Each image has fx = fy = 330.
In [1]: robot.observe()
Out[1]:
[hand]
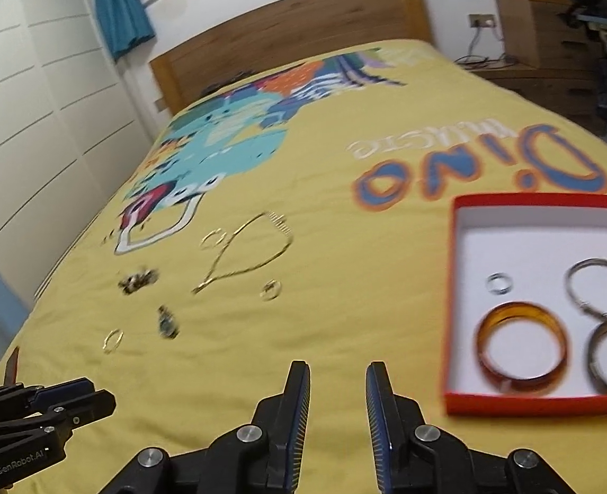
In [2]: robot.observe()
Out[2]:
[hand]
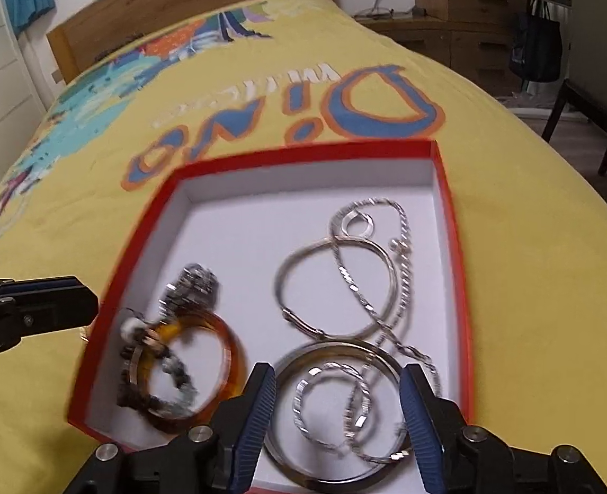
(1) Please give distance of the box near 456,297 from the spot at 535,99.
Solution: ~182.0 cm
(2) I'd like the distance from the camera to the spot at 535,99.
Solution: ~128.2 cm
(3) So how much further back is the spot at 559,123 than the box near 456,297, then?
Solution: ~103.0 cm
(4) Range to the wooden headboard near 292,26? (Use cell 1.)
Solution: ~149.7 cm
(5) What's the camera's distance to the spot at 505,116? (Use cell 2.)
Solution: ~30.6 cm
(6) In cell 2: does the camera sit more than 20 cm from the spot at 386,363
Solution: no
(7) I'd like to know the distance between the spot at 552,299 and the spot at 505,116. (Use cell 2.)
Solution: ~26.4 cm
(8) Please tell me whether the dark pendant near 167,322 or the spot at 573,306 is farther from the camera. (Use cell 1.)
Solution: the dark pendant near 167,322
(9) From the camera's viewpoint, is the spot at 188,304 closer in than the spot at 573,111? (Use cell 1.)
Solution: yes
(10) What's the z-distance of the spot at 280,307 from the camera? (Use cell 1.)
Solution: ~31.1 cm
